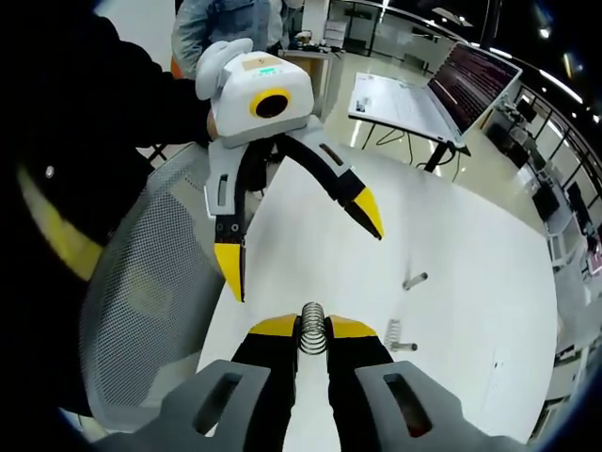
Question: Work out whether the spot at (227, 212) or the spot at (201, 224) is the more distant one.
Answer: the spot at (201, 224)

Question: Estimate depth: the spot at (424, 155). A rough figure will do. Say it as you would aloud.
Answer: one hundred seventy-nine centimetres

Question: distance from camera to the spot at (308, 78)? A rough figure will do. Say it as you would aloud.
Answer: ten centimetres

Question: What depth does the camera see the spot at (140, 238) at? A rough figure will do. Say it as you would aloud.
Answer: eighteen centimetres

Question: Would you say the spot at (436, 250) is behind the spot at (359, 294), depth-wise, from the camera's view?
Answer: yes

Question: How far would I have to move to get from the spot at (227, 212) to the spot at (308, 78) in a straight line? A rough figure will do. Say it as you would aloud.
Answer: eleven centimetres

